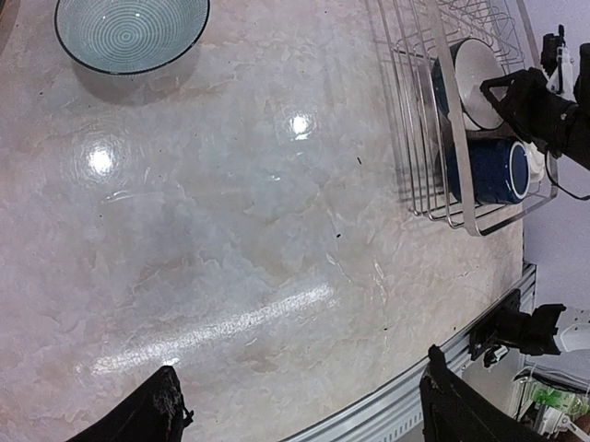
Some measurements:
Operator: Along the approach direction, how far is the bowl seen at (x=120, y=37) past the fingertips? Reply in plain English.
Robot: Still 19.9 centimetres.
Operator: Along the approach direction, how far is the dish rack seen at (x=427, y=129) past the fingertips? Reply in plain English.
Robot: Still 34.3 centimetres.
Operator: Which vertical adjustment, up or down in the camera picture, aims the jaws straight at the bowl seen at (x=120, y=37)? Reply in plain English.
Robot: I'd say up.
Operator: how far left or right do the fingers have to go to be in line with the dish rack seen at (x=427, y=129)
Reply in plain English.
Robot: Roughly 17.2 centimetres right for the dish rack seen at (x=427, y=129).
